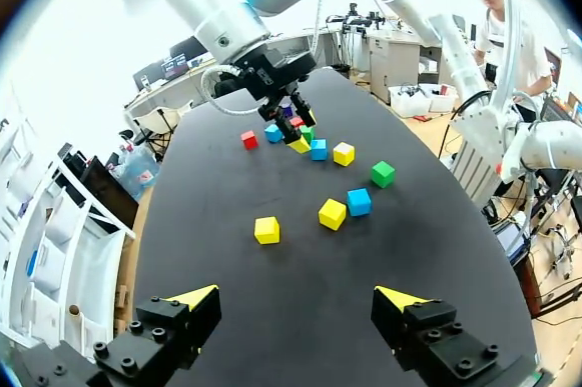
**Is the yellow cube at pixel (x=333, y=210) wider than a width of 2 cm? (yes/no)**
yes

**State which way the small green cube at pixel (x=382, y=170) must move sideways for it to be horizontally centred in the photo.**
left

